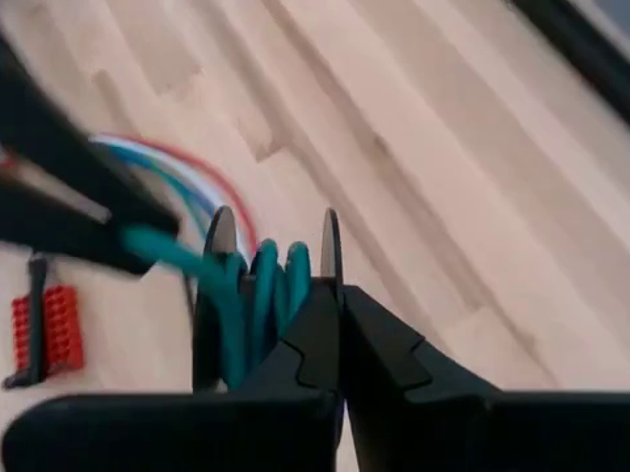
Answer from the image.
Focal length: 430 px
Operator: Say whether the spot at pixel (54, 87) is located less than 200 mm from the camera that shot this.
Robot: No.
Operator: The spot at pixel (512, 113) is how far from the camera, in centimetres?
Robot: Around 31.5 cm.
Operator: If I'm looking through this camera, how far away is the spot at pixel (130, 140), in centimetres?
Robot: Around 34.4 cm.
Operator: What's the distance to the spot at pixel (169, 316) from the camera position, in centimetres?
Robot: Around 31.1 cm.
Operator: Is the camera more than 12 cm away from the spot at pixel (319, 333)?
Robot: No.
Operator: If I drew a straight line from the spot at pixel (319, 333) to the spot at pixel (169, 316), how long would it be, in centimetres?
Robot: Around 26.1 cm.
